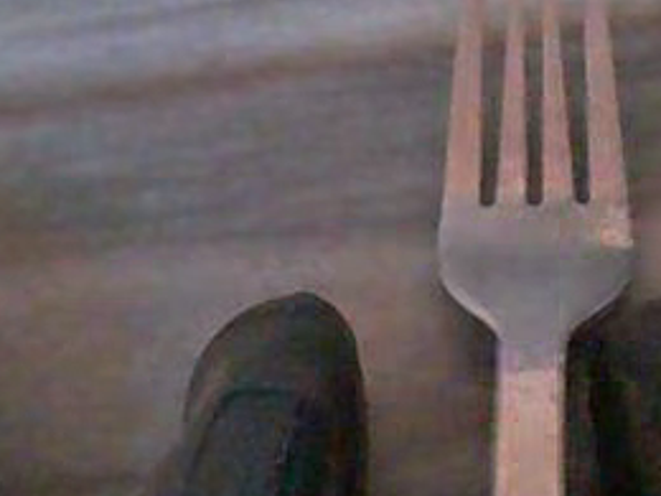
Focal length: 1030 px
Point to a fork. (527,352)
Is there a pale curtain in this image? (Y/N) N
